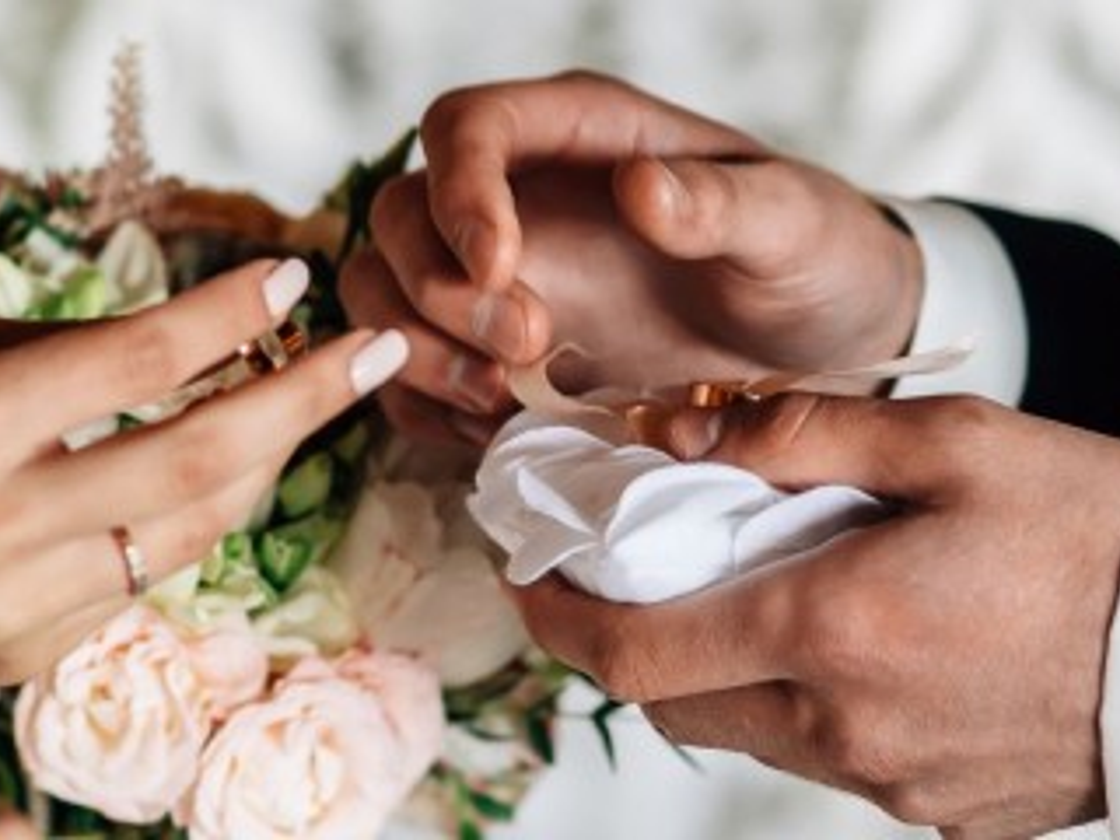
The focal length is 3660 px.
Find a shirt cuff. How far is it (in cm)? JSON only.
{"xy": [964, 306], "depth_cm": 89.6}
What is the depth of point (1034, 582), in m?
0.732
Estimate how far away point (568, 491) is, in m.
0.777
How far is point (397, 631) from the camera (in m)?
0.885
